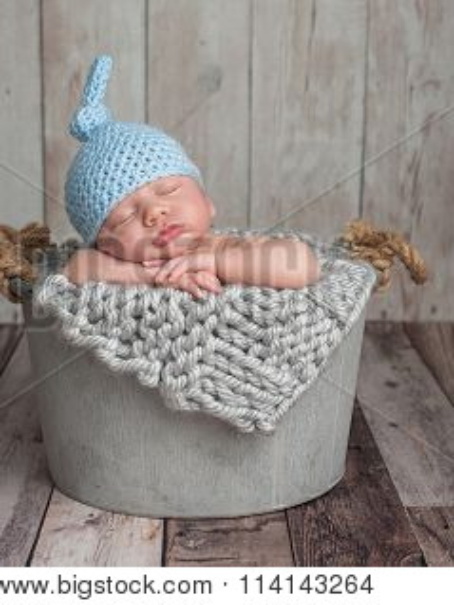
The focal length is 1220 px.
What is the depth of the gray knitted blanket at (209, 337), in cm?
133.4
